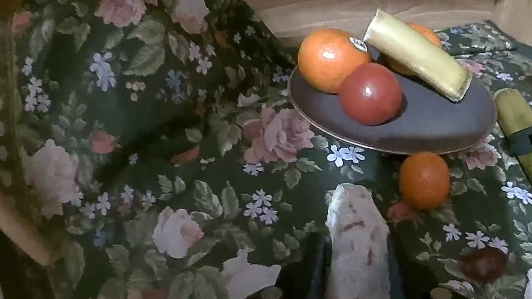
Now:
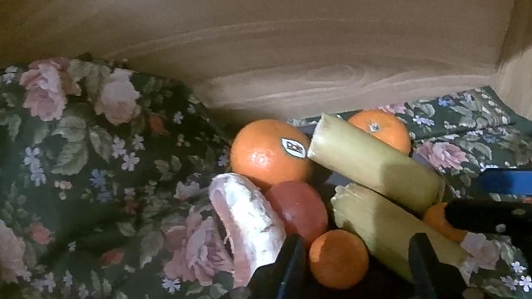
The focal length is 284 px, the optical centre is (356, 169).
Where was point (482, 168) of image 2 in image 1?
[497, 74]
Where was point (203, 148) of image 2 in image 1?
[261, 64]
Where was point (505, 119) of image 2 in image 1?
[508, 44]
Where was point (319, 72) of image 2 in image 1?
[351, 5]
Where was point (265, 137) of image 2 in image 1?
[333, 36]
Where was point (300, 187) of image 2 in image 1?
[375, 66]
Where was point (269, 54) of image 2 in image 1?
out of view
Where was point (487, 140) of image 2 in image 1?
[496, 58]
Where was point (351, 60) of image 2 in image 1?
out of view
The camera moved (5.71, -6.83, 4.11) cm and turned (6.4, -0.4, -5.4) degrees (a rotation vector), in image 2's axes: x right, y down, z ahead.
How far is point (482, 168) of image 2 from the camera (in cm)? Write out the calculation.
Same point in image 1: (497, 74)
Lens distortion: too large to triangulate
Estimated depth: about 29.9 cm
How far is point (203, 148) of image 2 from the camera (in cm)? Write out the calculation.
Same point in image 1: (261, 64)
Lens distortion: too large to triangulate
Estimated depth: about 24.2 cm
